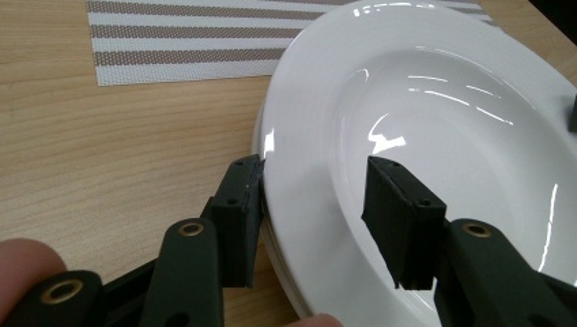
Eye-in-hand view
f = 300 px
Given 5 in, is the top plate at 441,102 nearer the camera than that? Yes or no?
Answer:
No.
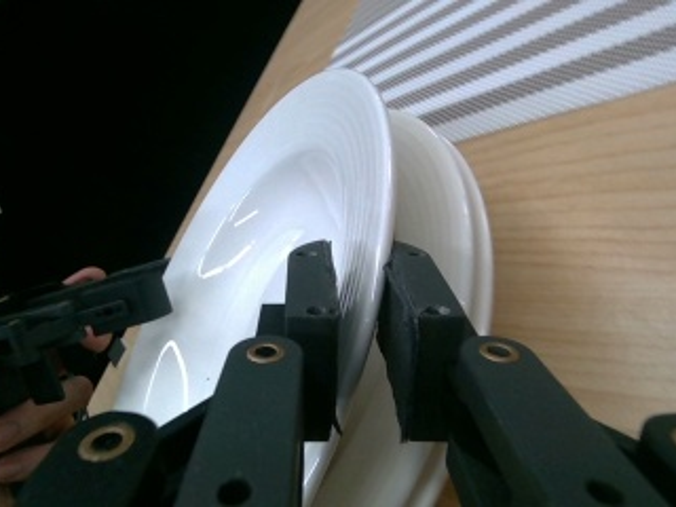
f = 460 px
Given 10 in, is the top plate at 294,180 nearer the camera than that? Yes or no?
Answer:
Yes.
